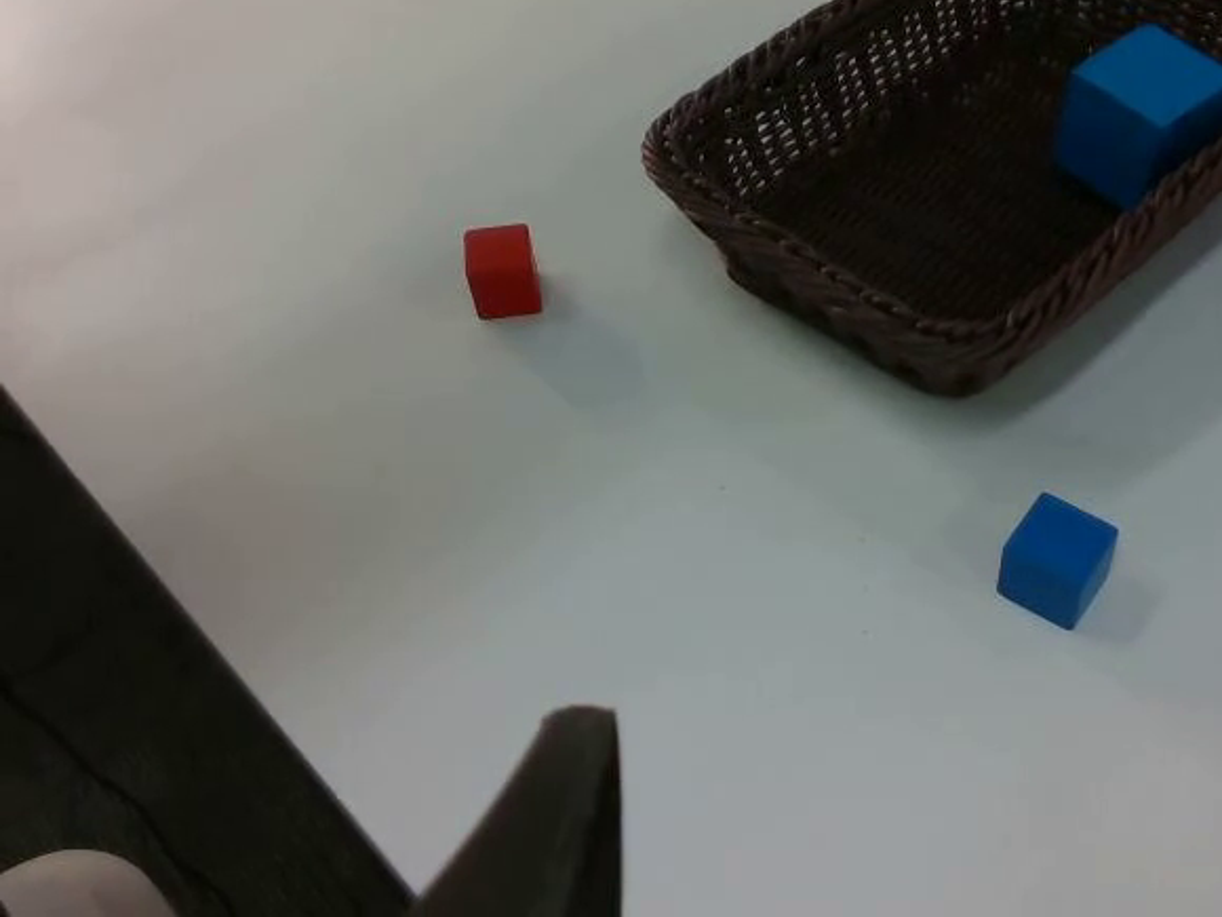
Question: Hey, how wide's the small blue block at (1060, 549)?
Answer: 3 centimetres

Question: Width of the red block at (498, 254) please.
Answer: 3 centimetres

